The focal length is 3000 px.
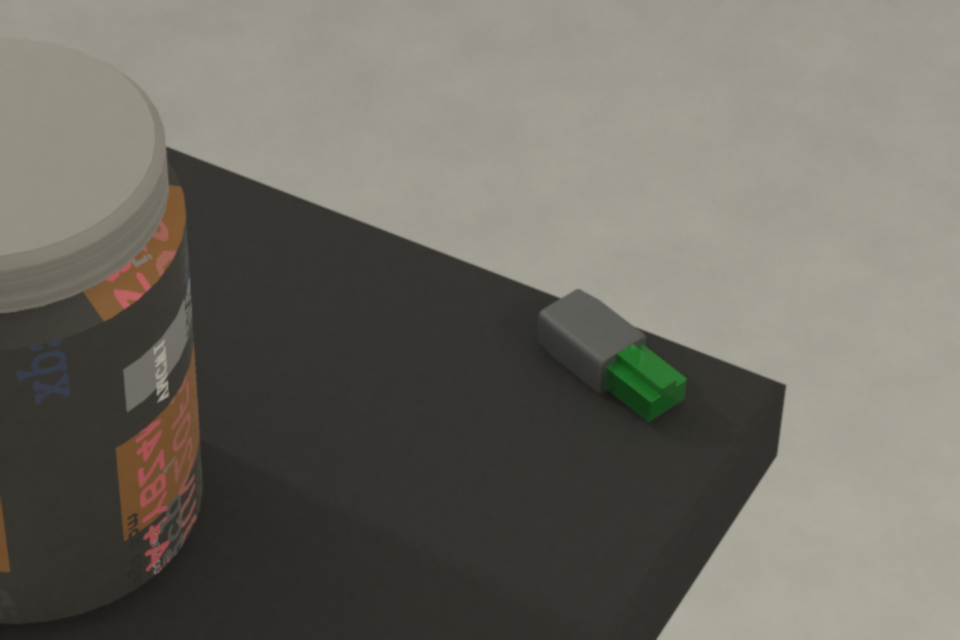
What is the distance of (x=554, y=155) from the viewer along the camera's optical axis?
1984 millimetres

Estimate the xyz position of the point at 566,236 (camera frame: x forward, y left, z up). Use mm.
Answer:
(1927, -56, 54)

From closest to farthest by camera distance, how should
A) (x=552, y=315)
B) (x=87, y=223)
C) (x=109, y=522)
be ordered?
1. (x=87, y=223)
2. (x=109, y=522)
3. (x=552, y=315)

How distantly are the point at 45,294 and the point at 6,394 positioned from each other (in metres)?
0.02

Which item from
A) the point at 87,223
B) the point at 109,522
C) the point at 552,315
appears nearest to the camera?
the point at 87,223

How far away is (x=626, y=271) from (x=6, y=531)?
1310mm

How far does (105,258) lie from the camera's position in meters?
0.58

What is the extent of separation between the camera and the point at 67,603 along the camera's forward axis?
2.066ft

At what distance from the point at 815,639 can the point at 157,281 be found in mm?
1142

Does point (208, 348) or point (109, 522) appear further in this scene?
point (208, 348)

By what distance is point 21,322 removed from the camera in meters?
0.58

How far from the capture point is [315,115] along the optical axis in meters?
2.01

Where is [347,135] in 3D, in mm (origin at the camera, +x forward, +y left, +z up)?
(1995, 88, 123)

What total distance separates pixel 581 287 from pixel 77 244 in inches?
52.37

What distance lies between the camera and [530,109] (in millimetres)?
2018

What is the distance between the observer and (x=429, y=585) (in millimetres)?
649

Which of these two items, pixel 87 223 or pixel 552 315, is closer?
pixel 87 223

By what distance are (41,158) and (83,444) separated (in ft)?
0.19

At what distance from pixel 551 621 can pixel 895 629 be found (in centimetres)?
108.1

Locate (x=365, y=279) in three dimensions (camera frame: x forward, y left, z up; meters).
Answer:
(0.718, 0.027, 0.010)

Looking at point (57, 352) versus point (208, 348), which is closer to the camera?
point (57, 352)

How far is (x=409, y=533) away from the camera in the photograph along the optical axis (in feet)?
2.17

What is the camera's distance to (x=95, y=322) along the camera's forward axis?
1.907 feet
